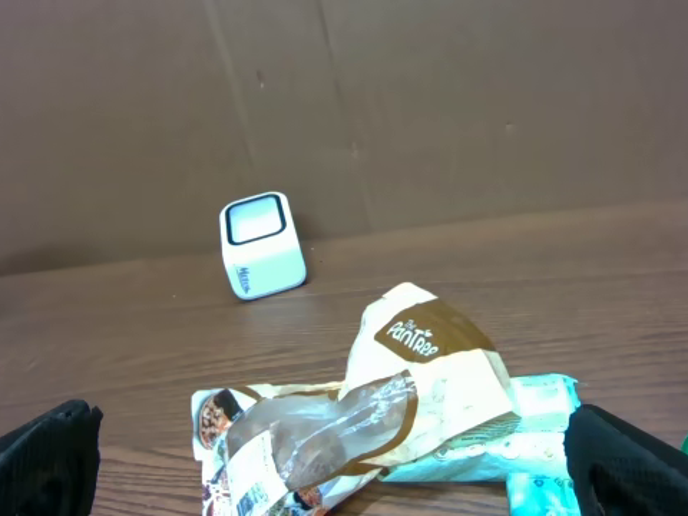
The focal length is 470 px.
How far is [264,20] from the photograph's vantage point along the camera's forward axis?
1.823ft

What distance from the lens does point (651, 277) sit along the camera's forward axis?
418 millimetres

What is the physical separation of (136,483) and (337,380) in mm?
168

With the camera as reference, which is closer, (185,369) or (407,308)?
(407,308)

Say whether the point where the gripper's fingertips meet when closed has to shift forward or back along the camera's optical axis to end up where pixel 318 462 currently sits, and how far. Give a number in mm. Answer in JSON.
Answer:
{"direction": "forward", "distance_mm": 175}

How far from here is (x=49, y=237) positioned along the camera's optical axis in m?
0.83

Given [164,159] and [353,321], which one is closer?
[353,321]

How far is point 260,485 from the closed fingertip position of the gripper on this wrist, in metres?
0.20

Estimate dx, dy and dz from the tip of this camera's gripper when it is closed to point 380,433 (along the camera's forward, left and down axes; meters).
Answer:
(0.180, -0.022, 0.069)

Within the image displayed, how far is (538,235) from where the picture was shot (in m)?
0.54

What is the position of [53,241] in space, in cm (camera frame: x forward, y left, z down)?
(83.1, 52.2, -3.0)

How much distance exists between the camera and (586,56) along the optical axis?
0.49m

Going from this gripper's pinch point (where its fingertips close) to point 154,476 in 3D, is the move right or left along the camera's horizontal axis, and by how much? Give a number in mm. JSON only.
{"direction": "left", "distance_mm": 140}

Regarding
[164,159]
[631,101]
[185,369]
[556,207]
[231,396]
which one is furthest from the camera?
[164,159]

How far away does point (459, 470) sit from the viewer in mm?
272

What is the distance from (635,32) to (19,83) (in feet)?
2.68

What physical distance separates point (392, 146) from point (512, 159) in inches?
5.85

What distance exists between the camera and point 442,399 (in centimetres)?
27.2

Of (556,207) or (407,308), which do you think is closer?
(407,308)

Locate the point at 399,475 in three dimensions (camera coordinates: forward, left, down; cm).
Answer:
(27.5, -3.3, 12.9)

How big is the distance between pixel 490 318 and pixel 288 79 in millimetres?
382

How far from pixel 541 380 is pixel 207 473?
226mm

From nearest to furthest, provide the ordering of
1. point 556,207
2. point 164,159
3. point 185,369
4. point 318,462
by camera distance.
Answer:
point 318,462
point 185,369
point 556,207
point 164,159

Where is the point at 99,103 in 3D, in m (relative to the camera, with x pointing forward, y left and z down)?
(0.669, 0.354, -0.224)

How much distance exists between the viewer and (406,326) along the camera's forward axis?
327mm

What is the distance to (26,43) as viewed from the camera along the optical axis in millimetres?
652

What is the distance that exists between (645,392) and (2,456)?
352 millimetres
